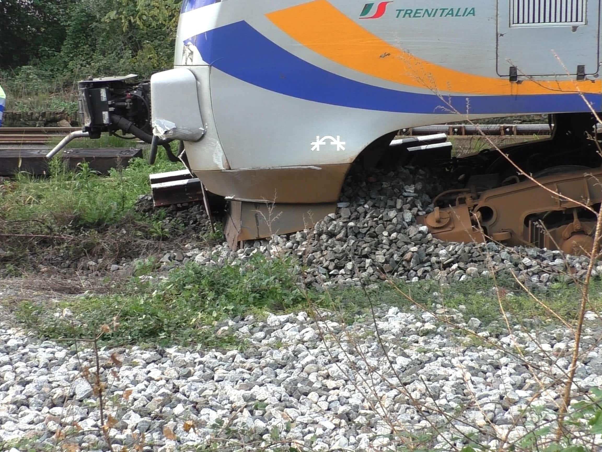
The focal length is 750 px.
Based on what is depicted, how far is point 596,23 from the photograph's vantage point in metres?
4.81

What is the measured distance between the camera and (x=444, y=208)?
589cm

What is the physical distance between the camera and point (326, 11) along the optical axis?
498 cm

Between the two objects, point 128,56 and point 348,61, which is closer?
point 348,61

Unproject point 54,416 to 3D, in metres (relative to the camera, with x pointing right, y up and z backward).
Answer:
(-1.02, -0.79, -3.10)

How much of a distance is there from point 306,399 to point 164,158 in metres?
6.66

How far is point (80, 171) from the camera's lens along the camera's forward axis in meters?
8.39

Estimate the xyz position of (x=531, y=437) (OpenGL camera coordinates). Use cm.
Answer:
(67, -61, -217)

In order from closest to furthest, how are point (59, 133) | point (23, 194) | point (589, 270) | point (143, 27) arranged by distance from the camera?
point (589, 270)
point (23, 194)
point (59, 133)
point (143, 27)

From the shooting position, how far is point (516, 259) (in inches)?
202

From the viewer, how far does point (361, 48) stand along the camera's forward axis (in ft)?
16.4

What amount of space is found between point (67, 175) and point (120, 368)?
190 inches

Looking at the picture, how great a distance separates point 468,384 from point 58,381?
1.87 m

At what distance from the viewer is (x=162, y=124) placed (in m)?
5.32

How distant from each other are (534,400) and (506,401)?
115mm

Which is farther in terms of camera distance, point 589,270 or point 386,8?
point 386,8

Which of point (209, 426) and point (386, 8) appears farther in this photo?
point (386, 8)

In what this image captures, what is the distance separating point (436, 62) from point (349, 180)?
118 centimetres

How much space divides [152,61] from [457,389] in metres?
16.5

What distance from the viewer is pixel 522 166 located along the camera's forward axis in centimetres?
636

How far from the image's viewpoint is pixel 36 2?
2234cm

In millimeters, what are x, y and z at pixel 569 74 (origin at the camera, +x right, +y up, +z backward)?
(1562, 879, -4355)

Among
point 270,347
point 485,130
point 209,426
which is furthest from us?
point 485,130
